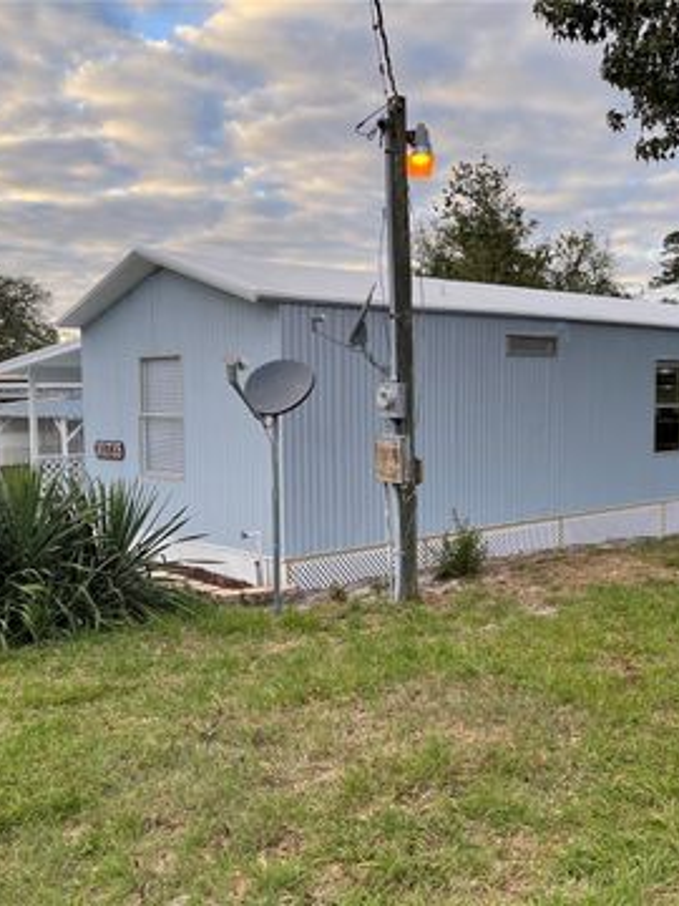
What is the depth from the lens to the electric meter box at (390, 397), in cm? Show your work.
Edge pixels: (390, 380), (390, 419)
Actual size across the line of sight ≈ 27.8 cm
Size in the image = 419 − 380 = 39 px
Focal length ≈ 880 px
Depth = focal length × actual size ÷ size in the image = 880 × 27.8 ÷ 39 = 627.3 cm
